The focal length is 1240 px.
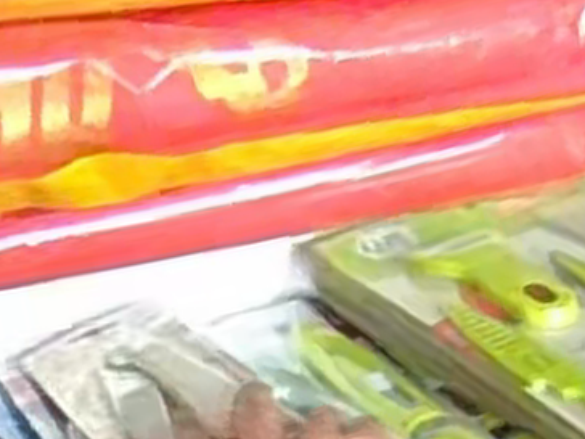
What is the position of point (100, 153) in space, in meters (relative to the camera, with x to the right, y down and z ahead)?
(-0.041, -0.014, 0.286)

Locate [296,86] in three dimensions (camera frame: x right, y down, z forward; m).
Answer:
(0.002, -0.031, 0.298)

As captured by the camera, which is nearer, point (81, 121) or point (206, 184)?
point (81, 121)

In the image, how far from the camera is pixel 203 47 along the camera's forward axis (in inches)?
11.59

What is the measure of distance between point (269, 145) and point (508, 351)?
363 mm

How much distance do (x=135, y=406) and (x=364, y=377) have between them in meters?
0.128

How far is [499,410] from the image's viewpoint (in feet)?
2.121

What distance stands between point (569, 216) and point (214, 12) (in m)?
0.502

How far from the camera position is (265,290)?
2.555 ft

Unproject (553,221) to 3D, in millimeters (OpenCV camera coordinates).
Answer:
(162, 0, 766)

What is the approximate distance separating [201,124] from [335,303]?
0.460 meters

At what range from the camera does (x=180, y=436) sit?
0.564 meters

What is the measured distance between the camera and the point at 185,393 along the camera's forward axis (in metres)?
0.591

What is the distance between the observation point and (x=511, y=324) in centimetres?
66.9

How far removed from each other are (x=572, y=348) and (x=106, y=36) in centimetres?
42.5

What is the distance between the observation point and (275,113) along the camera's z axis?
0.301 meters

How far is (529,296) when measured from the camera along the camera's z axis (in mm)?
685

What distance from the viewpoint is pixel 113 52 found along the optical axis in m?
0.285

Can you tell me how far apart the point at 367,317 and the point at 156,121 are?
1.472 ft
